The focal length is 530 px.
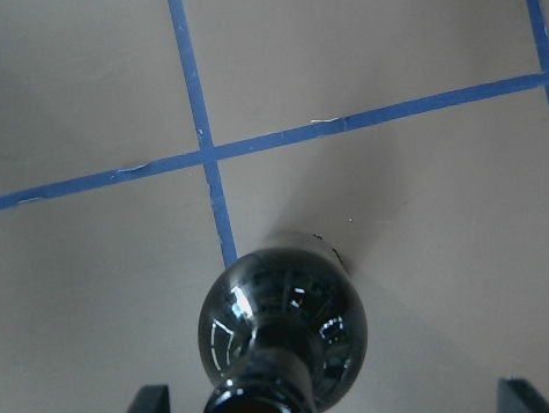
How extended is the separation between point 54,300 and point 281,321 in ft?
0.827

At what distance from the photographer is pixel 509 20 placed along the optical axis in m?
0.355

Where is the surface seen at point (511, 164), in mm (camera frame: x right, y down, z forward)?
(162, -28, 359)

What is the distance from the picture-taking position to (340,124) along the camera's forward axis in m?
0.368

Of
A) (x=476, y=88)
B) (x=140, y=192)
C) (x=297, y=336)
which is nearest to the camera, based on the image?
(x=297, y=336)

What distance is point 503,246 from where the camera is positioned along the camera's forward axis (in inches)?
14.25

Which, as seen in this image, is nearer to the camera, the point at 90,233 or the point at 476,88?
the point at 476,88

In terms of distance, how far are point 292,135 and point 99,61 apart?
14.7 cm

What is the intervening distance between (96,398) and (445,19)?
1.193 ft

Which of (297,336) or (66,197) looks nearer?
(297,336)

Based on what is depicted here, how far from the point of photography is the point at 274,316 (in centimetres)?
20.3

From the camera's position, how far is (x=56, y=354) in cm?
39.4

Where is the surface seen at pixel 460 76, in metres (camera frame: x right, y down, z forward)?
(0.127, -0.089, 0.359)

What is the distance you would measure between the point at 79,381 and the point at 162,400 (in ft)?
0.946

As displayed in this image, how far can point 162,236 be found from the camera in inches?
15.09

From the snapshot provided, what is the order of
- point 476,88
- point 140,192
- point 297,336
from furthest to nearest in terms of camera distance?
point 140,192 → point 476,88 → point 297,336

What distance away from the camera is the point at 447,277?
36.6cm

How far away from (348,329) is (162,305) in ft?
0.664

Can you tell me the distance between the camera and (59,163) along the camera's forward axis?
38.8cm

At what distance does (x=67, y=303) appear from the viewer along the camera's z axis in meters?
0.392

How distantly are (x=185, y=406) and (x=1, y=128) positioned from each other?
239 millimetres

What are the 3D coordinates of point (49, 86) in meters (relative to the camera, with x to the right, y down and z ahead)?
(-0.161, -0.086, 0.386)

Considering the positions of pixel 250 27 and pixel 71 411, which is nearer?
pixel 250 27
